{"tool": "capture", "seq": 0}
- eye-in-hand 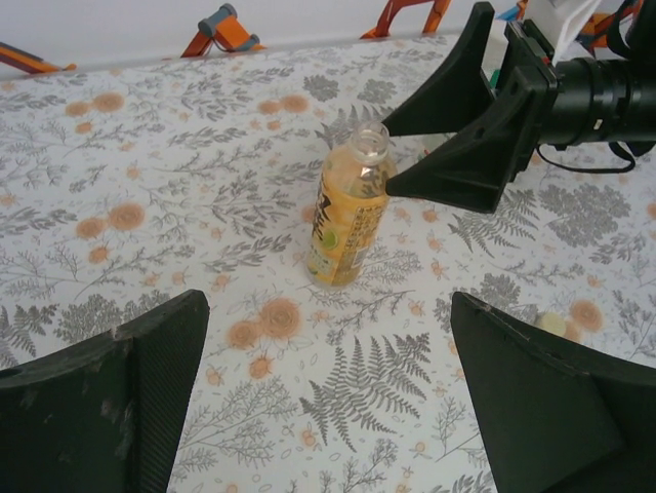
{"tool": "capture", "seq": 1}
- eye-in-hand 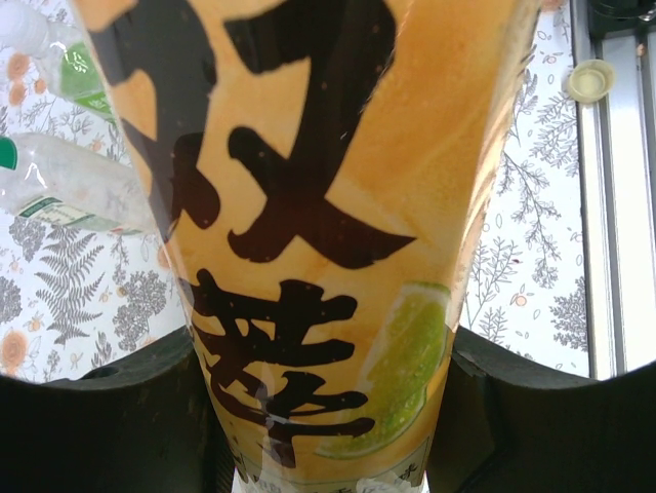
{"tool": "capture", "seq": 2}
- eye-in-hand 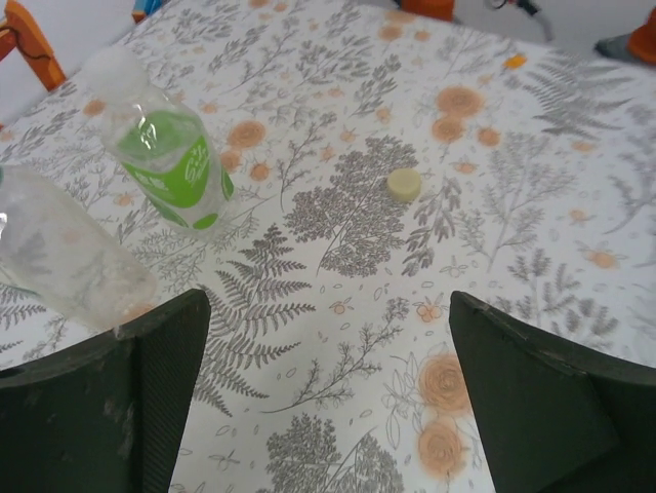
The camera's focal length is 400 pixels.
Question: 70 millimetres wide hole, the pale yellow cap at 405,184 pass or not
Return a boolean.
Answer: True

